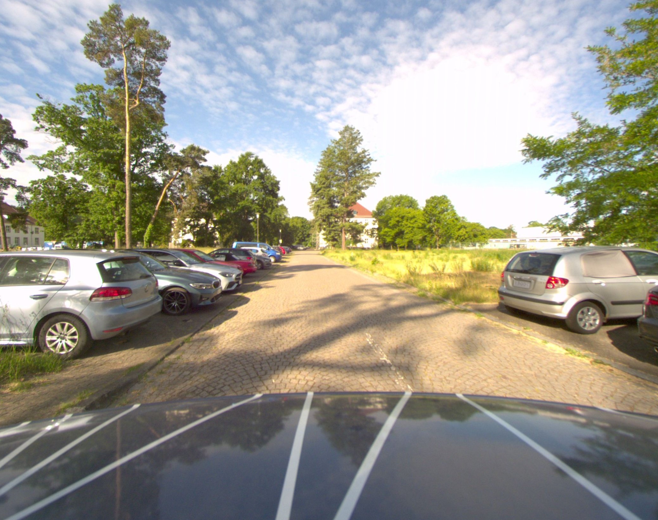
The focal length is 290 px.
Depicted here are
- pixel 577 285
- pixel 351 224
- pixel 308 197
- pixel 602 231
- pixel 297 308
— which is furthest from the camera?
pixel 308 197

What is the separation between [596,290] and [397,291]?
6.02 meters

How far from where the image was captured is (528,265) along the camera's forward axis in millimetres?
6453

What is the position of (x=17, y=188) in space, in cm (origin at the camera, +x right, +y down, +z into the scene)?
(-4830, -1098, 4122)

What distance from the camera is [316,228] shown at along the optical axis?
72.4 meters

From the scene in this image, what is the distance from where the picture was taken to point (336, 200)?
68743 mm

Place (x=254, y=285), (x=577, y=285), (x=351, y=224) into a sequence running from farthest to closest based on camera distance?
(x=351, y=224) → (x=254, y=285) → (x=577, y=285)

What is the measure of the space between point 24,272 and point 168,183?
51.0 meters

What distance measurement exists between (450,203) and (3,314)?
64.1 metres

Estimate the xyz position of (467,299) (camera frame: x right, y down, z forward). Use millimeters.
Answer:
(3823, 1082, 8413)

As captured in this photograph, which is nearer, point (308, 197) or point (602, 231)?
point (602, 231)

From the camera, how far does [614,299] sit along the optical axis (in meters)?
5.24

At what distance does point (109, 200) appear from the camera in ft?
152

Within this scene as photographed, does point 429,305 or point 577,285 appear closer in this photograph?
point 577,285

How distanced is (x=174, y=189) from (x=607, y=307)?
183 feet

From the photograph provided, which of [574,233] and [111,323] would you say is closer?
[111,323]

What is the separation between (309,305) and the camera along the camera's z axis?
792cm

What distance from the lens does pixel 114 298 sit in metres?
3.93

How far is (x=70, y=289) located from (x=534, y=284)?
24.8 feet

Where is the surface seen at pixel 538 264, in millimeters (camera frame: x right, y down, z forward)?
(4474, 85, 6548)

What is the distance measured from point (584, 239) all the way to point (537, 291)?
5132 millimetres

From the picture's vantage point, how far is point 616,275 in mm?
5352

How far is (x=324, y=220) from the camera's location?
7051 cm
